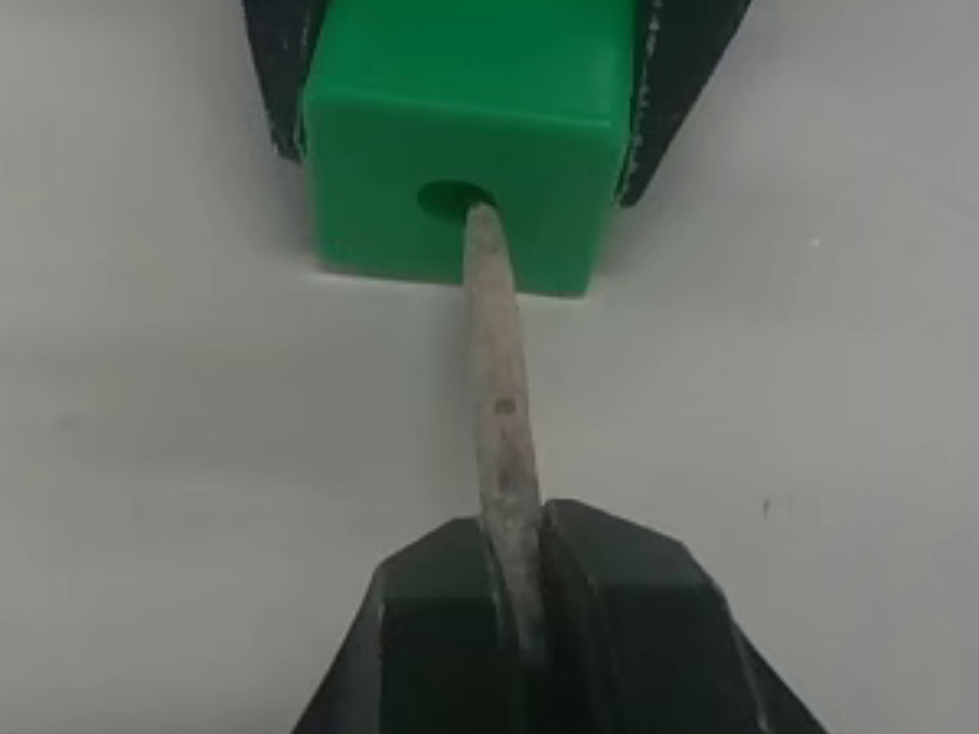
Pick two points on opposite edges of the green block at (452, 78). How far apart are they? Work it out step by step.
Physical size ≈ 2.8 cm
Edges: (314, 64), (632, 98)
Apparent size = sqrt((632 - 314)^2 + (98 - 64)^2) = 320 px
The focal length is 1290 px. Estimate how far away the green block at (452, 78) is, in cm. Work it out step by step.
Distance from the camera = focal length * physical size / apparent size = 1290 * 2.8 / 320 = 11.3 cm
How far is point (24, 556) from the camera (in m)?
0.118
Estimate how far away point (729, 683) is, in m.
0.069
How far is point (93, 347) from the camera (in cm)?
12.8
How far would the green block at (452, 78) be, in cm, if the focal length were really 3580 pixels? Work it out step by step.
Distance from the camera = focal length * physical size / apparent size = 3580 * 2.8 / 320 = 31.3 cm
